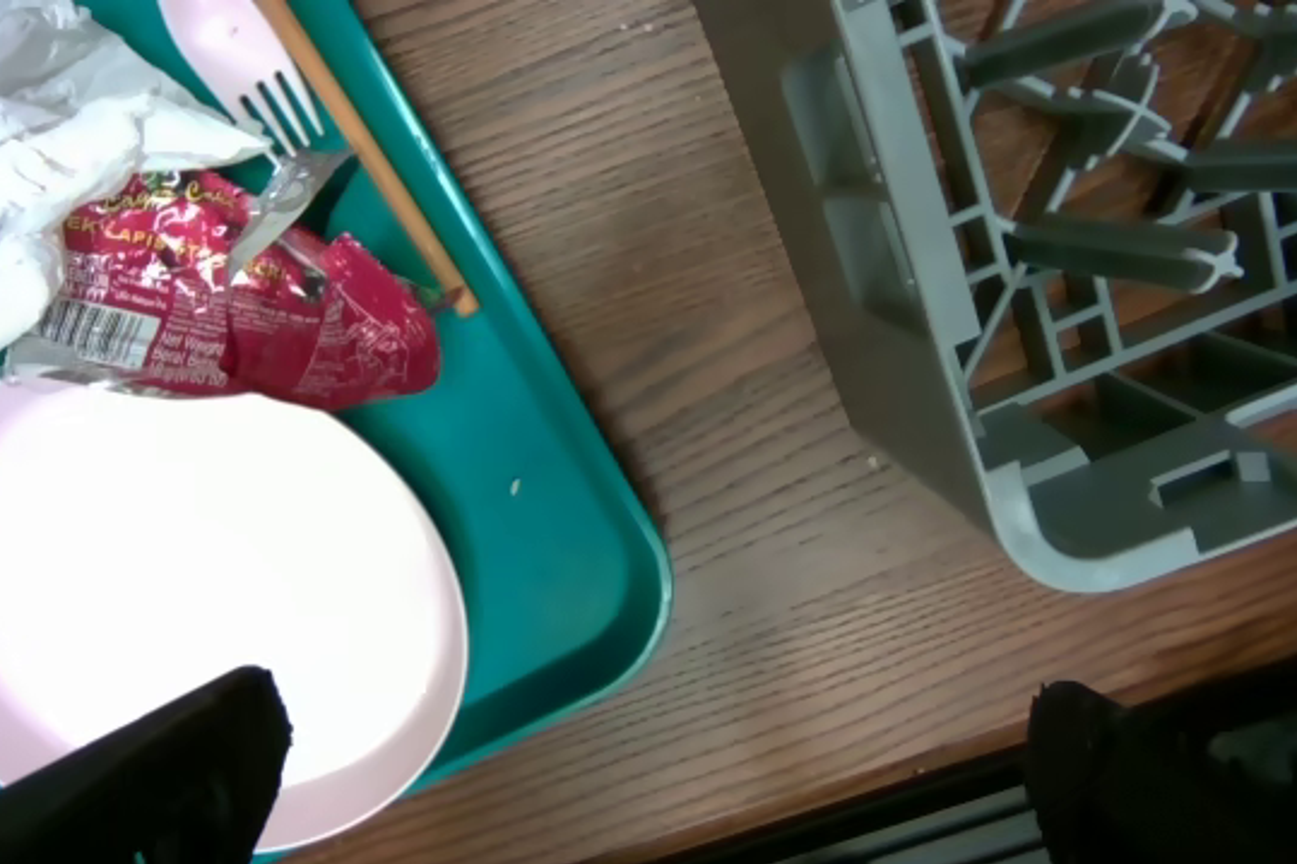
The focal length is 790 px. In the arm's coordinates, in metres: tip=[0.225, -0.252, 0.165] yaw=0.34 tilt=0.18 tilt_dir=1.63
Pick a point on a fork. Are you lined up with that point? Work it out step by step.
Fork: at (227, 39)
Spot straight below the gripper: (631, 390)
Error right in the picture ≈ -0.113 m
Error up in the picture ≈ 0.104 m
Picture right, in the arm's axes = (cos(yaw), sin(yaw)) = (cos(0.34), sin(0.34)) = (0.943, 0.333)
Picture up, in the arm's axes = (-sin(yaw), cos(yaw)) = (-0.333, 0.943)
Move = error right × picture right + error up × picture up = -0.113 × (0.943, 0.333) + 0.104 × (-0.333, 0.943) = (-0.141, 0.060) m
Target = tip + move = (0.225, -0.252) + (-0.141, 0.060) = (0.084, -0.192) m
Distance to move = √((-0.141)² + 0.060²) = 0.153 m
Lined up (within 0.02 m)? 0.153 ≥ 0.02, so no
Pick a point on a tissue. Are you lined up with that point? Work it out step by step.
Tissue: at (34, 111)
Spot straight below the gripper: (631, 390)
Error right in the picture ≈ -0.147 m
Error up in the picture ≈ 0.082 m
Picture right, in the arm's axes = (cos(yaw), sin(yaw)) = (cos(0.34), sin(0.34)) = (0.943, 0.333)
Picture up, in the arm's axes = (-sin(yaw), cos(yaw)) = (-0.333, 0.943)
Move = error right × picture right + error up × picture up = -0.147 × (0.943, 0.333) + 0.082 × (-0.333, 0.943) = (-0.166, 0.028) m
Target = tip + move = (0.225, -0.252) + (-0.166, 0.028) = (0.059, -0.224) m
Distance to move = √((-0.166)² + 0.028²) = 0.168 m
Lined up (within 0.02 m)? 0.168 ≥ 0.02, so no
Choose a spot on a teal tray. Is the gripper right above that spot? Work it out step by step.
Teal tray: at (557, 552)
Spot straight below the gripper: (631, 390)
Error right in the picture ≈ -0.027 m
Error up in the picture ≈ -0.057 m
Picture right, in the arm's axes = (cos(yaw), sin(yaw)) = (cos(0.34), sin(0.34)) = (0.943, 0.333)
Picture up, in the arm's axes = (-sin(yaw), cos(yaw)) = (-0.333, 0.943)
Move = error right × picture right + error up × picture up = -0.027 × (0.943, 0.333) + (-0.057) × (-0.333, 0.943) = (-0.006, -0.063) m
Target = tip + move = (0.225, -0.252) + (-0.006, -0.063) = (0.219, -0.315) m
Distance to move = √((-0.006)² + (-0.063)²) = 0.063 m
Lined up (within 0.02 m)? 0.063 ≥ 0.02, so no
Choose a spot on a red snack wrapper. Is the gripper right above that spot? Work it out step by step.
Red snack wrapper: at (306, 328)
Spot straight below the gripper: (631, 390)
Error right in the picture ≈ -0.097 m
Error up in the picture ≈ 0.024 m
Picture right, in the arm's axes = (cos(yaw), sin(yaw)) = (cos(0.34), sin(0.34)) = (0.943, 0.333)
Picture up, in the arm's axes = (-sin(yaw), cos(yaw)) = (-0.333, 0.943)
Move = error right × picture right + error up × picture up = -0.097 × (0.943, 0.333) + 0.024 × (-0.333, 0.943) = (-0.099, -0.010) m
Target = tip + move = (0.225, -0.252) + (-0.099, -0.010) = (0.126, -0.262) m
Distance to move = √((-0.099)² + (-0.010)²) = 0.100 m
Lined up (within 0.02 m)? 0.100 ≥ 0.02, so no
